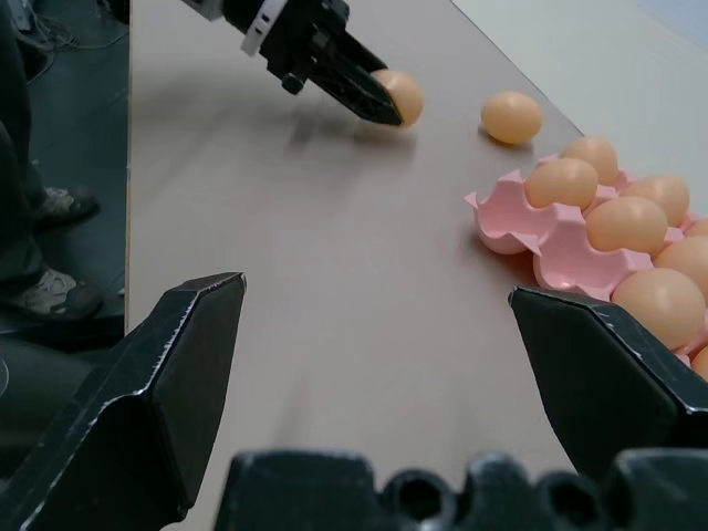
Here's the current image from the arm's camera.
Of point (663, 358) and point (398, 302), the one with the larger depth is point (398, 302).
Looking through the camera, point (591, 316) is about seven centimetres away.
A string stretched from point (591, 316) to point (398, 302) would measure seventeen centimetres.
The depth of point (397, 116) minus the depth of point (580, 451) comes out to twenty-five centimetres.
